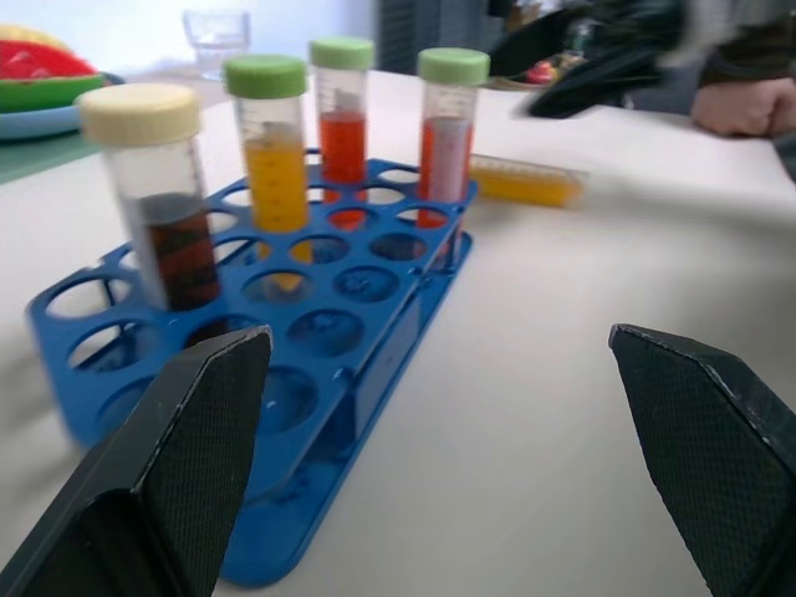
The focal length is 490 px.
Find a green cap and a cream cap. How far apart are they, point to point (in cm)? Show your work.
Green cap: at (266, 75), depth ≈ 20.1 cm
Cream cap: at (137, 115), depth ≈ 14.7 cm
Offset in the image plane ≈ 4.4 cm
Depth offset = 20.1 − 14.7 = 5.4 cm
Total distance = √(offset in the image plane² + depth offset²) = √(4.4² + 5.4²) = 7.0 cm
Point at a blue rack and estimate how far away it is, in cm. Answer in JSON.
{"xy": [350, 320], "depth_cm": 18.8}
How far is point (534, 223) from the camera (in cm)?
35.4
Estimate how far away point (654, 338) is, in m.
0.09
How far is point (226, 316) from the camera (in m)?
0.18
